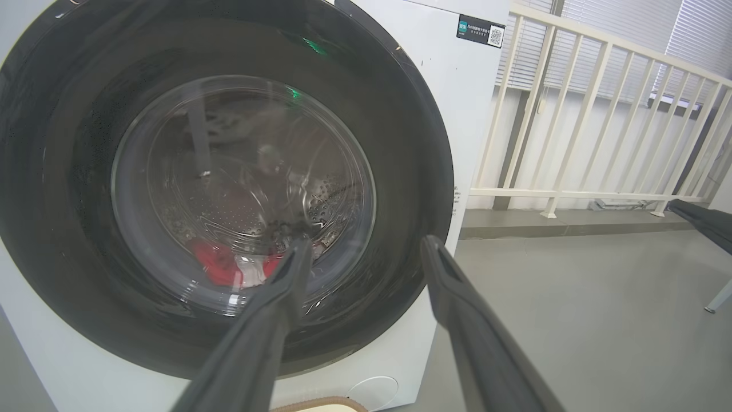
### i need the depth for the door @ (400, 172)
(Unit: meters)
Roughly 0.34 meters from the viewpoint.

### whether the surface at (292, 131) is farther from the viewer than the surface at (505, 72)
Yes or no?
No.

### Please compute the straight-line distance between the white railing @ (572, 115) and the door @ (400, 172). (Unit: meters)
Roughly 1.67 meters.

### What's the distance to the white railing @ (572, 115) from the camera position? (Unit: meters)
Close to 1.50 meters.

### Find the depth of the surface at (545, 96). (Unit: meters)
Estimated at 1.44 meters.

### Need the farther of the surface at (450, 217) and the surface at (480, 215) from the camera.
Farther: the surface at (480, 215)

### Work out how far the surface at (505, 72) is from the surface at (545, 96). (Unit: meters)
0.31 meters

